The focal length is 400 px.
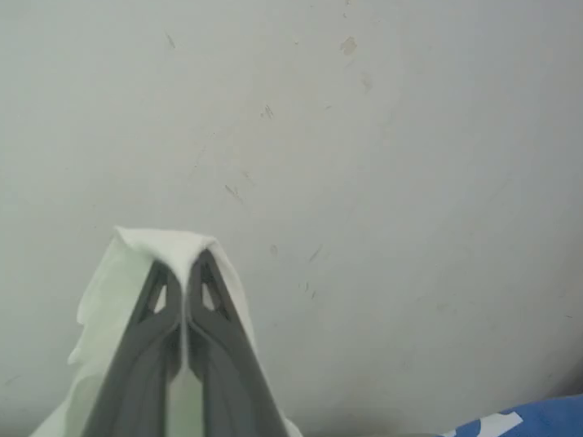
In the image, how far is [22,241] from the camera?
369 millimetres

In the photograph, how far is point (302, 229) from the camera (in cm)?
51.9

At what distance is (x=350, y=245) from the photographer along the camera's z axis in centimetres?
56.8

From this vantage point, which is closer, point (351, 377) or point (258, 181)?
point (258, 181)

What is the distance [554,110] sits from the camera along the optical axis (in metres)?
0.599

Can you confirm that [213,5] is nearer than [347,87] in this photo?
Yes

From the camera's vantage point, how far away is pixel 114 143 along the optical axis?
365 mm

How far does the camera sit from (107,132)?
357 millimetres

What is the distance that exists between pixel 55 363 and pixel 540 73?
70.2 centimetres

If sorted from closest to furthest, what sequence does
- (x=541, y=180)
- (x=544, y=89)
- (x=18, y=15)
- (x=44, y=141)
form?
(x=18, y=15)
(x=44, y=141)
(x=544, y=89)
(x=541, y=180)

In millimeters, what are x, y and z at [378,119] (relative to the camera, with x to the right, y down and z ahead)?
(95, -111, 486)

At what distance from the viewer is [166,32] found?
341 mm

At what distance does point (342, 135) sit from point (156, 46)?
0.225 m

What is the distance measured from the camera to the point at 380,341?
70.7cm

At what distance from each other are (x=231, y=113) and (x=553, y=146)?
1.560 feet

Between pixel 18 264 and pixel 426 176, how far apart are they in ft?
1.653

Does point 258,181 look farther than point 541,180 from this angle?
No

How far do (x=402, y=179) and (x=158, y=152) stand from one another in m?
0.311

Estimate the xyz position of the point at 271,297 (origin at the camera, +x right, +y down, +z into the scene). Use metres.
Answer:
(-0.027, 0.108, 0.557)

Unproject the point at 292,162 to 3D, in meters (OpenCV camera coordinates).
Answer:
(0.000, -0.062, 0.463)

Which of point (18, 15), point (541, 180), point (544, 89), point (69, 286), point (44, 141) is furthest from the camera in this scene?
point (541, 180)

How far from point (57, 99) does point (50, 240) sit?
0.493ft

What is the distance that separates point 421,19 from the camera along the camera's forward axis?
1.465ft
